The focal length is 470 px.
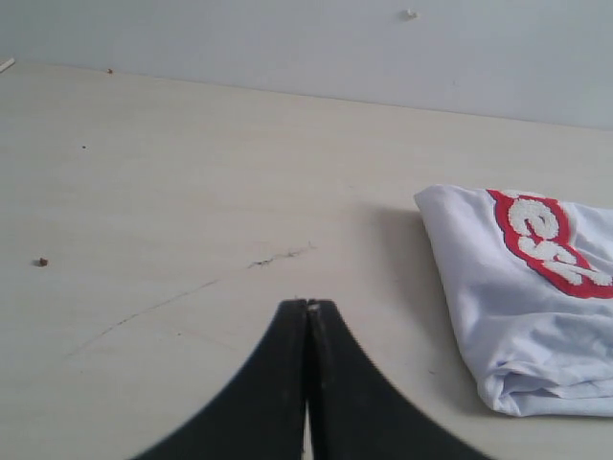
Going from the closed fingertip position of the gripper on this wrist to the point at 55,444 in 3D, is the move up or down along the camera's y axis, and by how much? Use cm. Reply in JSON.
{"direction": "down", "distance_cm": 9.1}

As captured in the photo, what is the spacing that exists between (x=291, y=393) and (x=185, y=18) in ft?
1.973

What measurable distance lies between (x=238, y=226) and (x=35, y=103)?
0.315 m

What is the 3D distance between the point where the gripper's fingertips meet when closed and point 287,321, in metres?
0.021

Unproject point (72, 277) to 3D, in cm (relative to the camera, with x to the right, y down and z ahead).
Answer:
(-16.7, 4.9, 34.1)

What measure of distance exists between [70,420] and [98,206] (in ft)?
0.645

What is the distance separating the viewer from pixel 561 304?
0.327 meters

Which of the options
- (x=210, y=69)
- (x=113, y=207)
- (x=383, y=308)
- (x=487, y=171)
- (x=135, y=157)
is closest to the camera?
(x=383, y=308)

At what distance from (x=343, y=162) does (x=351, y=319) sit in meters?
0.226

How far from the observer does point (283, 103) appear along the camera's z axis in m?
0.631

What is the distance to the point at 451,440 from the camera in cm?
6.3

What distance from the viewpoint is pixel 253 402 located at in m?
0.073

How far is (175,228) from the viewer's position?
39.8 centimetres

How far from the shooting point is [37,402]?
26.5cm

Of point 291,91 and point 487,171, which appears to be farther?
point 291,91

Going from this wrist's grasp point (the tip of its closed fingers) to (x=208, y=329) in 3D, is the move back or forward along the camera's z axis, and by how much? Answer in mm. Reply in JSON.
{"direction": "forward", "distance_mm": 199}

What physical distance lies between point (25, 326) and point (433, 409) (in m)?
0.262

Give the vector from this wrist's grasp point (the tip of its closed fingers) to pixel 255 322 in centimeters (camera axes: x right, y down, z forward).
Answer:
(-3.6, 4.7, 20.9)

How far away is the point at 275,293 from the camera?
352mm

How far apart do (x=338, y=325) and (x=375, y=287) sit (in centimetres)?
27.6

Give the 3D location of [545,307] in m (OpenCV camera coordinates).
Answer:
(0.166, 0.068, 0.329)

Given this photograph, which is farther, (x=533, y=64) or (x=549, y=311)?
(x=533, y=64)

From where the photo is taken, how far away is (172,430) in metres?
0.262

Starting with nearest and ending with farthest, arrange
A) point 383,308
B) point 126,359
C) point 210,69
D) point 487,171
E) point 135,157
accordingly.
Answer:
point 126,359 → point 383,308 → point 135,157 → point 487,171 → point 210,69

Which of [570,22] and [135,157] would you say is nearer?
[135,157]

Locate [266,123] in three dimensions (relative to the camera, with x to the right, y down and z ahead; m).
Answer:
(-0.047, -0.105, 0.578)

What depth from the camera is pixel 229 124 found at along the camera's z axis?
563 millimetres
